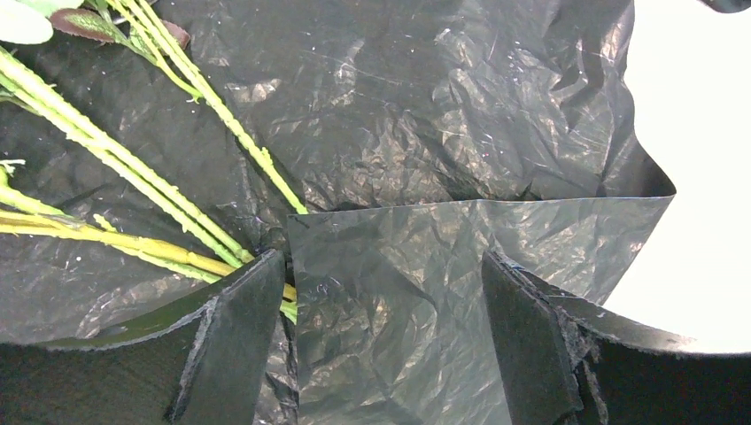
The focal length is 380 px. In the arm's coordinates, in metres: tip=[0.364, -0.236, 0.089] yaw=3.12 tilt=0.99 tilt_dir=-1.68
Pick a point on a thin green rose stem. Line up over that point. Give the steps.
Thin green rose stem: at (19, 80)
Going straight down, the gripper lands at: (375, 261)
Error right in the image ≈ -0.154 m
Error up in the image ≈ 0.077 m
Image right, in the arm's axes = (cos(yaw), sin(yaw)) = (cos(3.12), sin(3.12)) = (-1.000, 0.022)
Image up, in the arm's axes = (-sin(yaw), cos(yaw)) = (-0.022, -1.000)
Move = error right × image right + error up × image up = -0.154 × (-1.000, 0.022) + 0.077 × (-0.022, -1.000) = (0.152, -0.080) m
Target = tip + move = (0.364, -0.236) + (0.152, -0.080) = (0.516, -0.316) m
Length of the move = √(0.152² + (-0.080)²) = 0.172 m
Lined up to begin with (within 0.02 m)? 0.172 ≥ 0.02, so no
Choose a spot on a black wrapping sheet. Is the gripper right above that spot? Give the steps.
Black wrapping sheet: at (423, 102)
Going straight down, the gripper lands at: (375, 261)
Error right in the image ≈ 0.034 m
Error up in the image ≈ 0.095 m
Image right, in the arm's axes = (cos(yaw), sin(yaw)) = (cos(3.12), sin(3.12)) = (-1.000, 0.022)
Image up, in the arm's axes = (-sin(yaw), cos(yaw)) = (-0.022, -1.000)
Move = error right × image right + error up × image up = 0.034 × (-1.000, 0.022) + 0.095 × (-0.022, -1.000) = (-0.036, -0.094) m
Target = tip + move = (0.364, -0.236) + (-0.036, -0.094) = (0.328, -0.330) m
Length of the move = √((-0.036)² + (-0.094)²) = 0.101 m
Lined up (within 0.02 m)? 0.101 ≥ 0.02, so no
